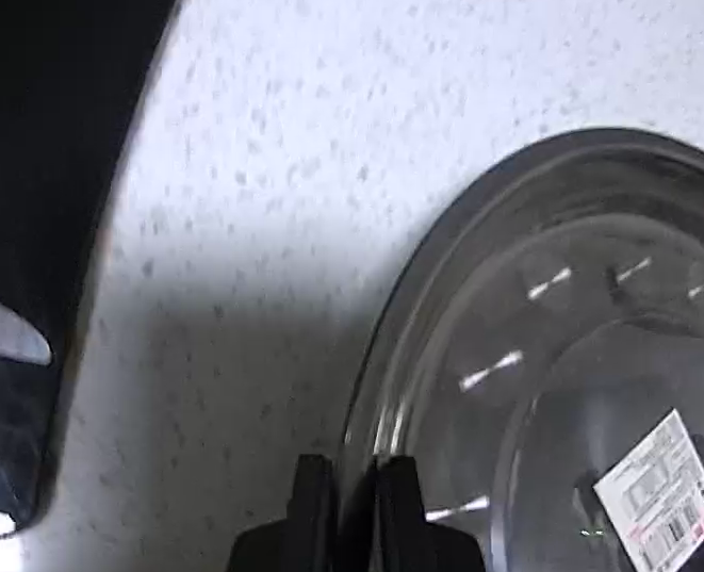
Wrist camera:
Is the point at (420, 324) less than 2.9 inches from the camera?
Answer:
No
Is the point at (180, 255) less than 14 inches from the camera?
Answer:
Yes
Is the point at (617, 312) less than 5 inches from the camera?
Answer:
No
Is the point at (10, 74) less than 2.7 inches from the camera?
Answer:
No
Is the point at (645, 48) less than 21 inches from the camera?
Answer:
Yes
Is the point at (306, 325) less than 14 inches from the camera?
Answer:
Yes
